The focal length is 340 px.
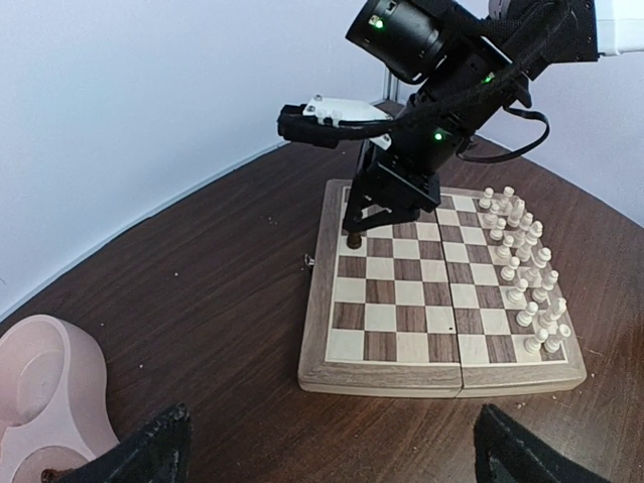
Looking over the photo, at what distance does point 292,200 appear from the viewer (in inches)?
18.88

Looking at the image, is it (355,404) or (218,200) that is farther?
(218,200)

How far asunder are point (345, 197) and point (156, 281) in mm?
262

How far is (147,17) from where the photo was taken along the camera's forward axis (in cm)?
34.0

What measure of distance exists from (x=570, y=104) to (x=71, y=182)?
0.84 m

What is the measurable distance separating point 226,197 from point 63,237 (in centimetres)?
25.8

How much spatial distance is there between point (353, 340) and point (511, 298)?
6.86 inches

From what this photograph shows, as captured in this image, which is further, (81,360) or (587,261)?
(587,261)

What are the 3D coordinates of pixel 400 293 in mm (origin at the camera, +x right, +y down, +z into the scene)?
(78, 52, 330)

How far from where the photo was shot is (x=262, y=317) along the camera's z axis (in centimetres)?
34.3

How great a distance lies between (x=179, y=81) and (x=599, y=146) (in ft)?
2.41

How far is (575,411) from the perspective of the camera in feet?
0.80

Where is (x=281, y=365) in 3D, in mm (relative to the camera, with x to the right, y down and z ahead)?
(-38, 117, 304)

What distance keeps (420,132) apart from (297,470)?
0.936ft

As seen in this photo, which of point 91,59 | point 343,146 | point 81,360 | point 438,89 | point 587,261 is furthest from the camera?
point 343,146

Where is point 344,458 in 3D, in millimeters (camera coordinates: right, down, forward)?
(17, 179, 241)

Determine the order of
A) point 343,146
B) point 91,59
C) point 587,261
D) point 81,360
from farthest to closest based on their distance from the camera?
point 343,146 → point 587,261 → point 91,59 → point 81,360

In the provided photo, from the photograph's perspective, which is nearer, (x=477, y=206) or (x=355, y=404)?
(x=355, y=404)

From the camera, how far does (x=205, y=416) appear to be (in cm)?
26.6

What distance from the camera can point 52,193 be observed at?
360 millimetres

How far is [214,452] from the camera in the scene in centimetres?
24.3

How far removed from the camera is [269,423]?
26.5cm

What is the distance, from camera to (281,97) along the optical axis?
0.58 metres
